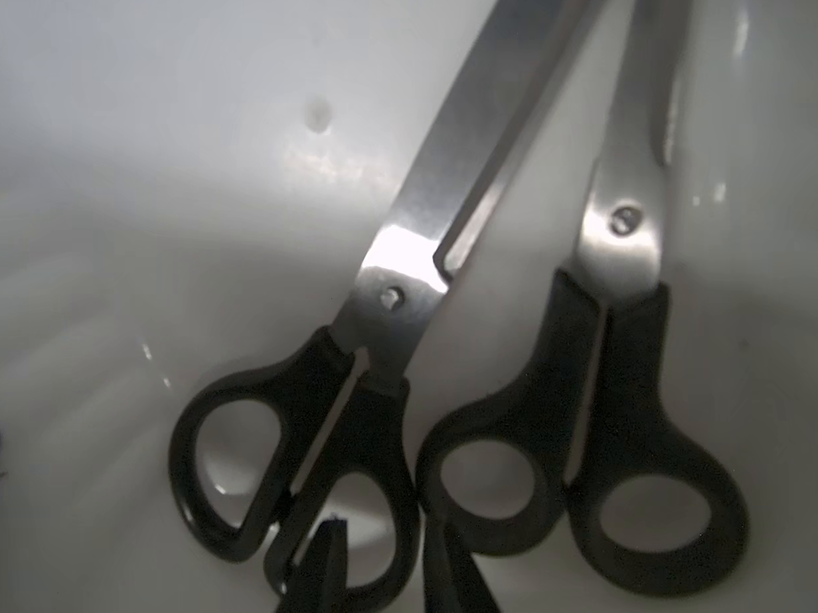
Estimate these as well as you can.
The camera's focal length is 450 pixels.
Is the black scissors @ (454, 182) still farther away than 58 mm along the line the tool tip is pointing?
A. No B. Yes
A
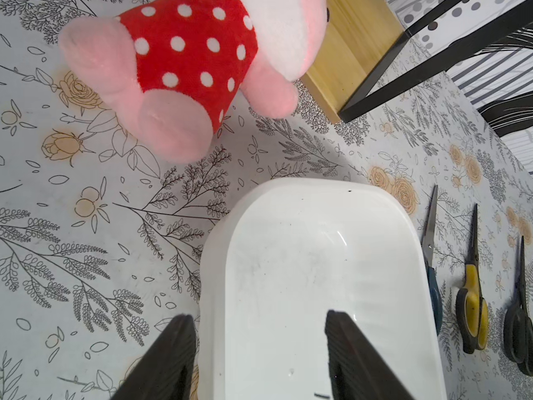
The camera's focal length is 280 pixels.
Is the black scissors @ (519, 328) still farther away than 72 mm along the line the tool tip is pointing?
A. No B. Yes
B
